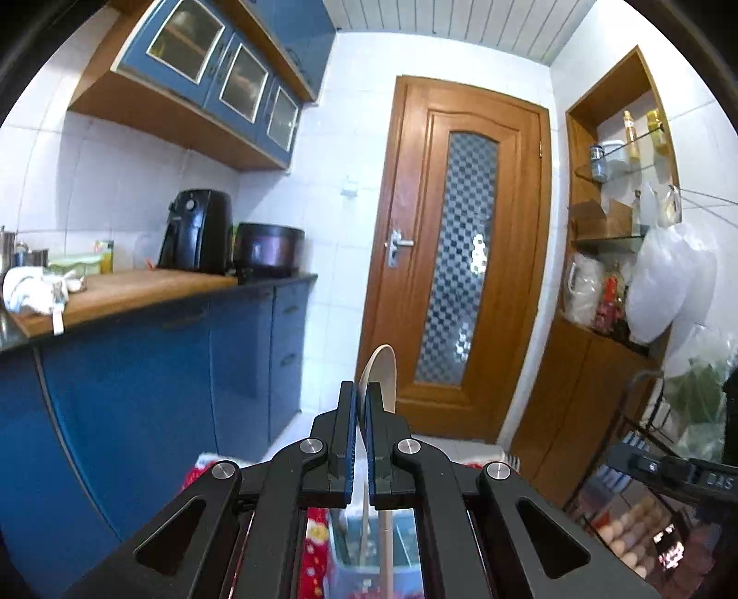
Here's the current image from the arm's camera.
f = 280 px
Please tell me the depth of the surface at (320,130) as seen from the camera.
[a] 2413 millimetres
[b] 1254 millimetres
[b]
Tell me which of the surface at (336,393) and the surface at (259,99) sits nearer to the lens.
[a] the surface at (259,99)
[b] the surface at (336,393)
[a]
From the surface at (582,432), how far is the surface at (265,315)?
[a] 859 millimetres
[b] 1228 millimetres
[b]
